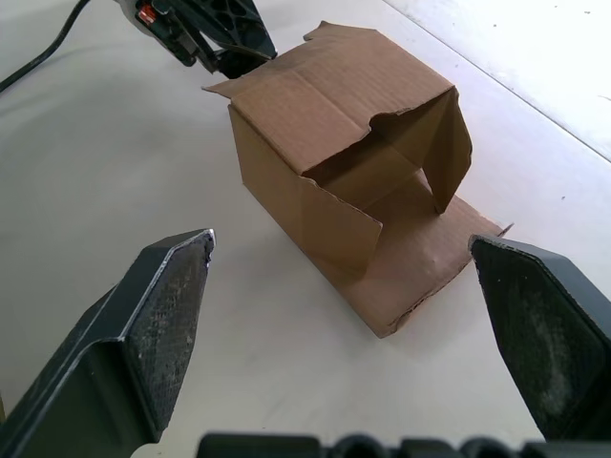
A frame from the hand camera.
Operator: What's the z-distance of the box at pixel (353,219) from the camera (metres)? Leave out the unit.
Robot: 0.168
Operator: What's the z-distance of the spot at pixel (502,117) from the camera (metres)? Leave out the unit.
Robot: 0.274
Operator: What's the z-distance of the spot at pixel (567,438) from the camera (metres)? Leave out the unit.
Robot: 0.064
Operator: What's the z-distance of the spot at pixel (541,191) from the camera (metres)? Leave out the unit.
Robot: 0.234
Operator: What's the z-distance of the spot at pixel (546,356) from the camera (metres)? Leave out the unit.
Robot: 0.069
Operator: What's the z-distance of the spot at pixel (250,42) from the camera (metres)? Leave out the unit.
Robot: 0.219
